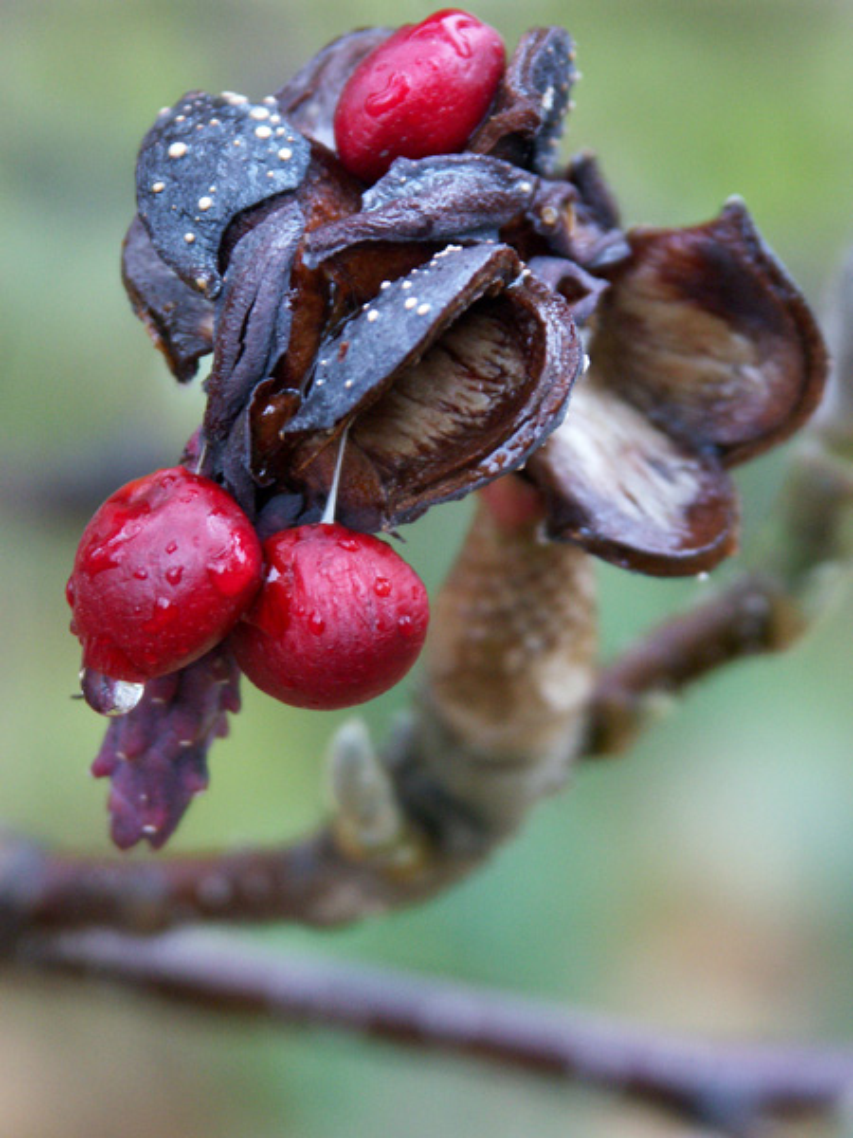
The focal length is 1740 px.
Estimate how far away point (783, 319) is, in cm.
7.2
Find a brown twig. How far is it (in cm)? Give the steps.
Pixel: (687, 657)
Opposite edges: (588, 729), (783, 592)
Apparent size = √((783 − 588)² + (729 − 592)²) = 238 px
Physical size ≈ 1.4 cm
Depth = focal length × physical size / apparent size = 1740 × 1.4 / 238 = 10.2 cm
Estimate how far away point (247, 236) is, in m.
0.063
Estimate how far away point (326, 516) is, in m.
0.061
